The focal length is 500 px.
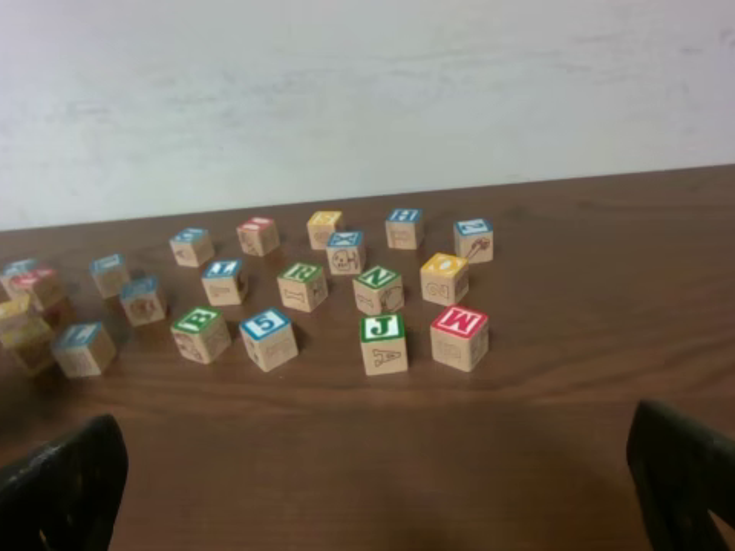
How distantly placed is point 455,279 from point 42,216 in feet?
1.904

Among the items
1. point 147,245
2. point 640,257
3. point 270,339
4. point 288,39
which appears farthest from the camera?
point 147,245

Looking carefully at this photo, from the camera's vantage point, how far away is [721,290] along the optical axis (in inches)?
14.81

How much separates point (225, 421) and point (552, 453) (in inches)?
8.04

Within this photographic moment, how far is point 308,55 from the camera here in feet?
1.752

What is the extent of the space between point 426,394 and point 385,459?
5.6cm

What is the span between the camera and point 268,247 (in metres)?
0.520

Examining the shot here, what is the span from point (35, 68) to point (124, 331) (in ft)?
1.159

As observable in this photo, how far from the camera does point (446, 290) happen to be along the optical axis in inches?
15.67

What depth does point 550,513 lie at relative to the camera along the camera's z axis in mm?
247

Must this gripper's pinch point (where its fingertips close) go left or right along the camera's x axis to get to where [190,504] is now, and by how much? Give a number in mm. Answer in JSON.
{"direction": "left", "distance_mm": 99}

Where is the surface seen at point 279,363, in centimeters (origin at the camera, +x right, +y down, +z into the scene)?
(-6.6, 6.5, 36.9)

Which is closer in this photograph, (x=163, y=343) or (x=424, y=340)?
(x=424, y=340)

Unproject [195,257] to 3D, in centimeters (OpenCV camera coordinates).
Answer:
(-17.7, -1.8, 50.8)

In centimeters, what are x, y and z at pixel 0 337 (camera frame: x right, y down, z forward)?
(-31.3, 5.3, 41.9)

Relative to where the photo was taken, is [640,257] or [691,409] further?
[640,257]

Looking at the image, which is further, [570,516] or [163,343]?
[163,343]

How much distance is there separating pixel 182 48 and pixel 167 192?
178mm

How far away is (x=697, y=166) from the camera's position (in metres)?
0.568

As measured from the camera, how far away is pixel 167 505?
28.0 cm

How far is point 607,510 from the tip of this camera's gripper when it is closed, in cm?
20.8

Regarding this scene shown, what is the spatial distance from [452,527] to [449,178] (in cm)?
42.8

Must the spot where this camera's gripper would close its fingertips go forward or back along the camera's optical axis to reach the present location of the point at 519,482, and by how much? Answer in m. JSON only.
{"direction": "forward", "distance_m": 0.169}

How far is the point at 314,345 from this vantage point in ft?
1.263

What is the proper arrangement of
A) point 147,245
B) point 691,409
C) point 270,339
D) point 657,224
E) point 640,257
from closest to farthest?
point 691,409 → point 270,339 → point 640,257 → point 657,224 → point 147,245

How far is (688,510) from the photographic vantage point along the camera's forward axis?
8.1cm

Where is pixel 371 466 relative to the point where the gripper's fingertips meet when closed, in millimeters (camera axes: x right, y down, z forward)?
(3, 75, 191)
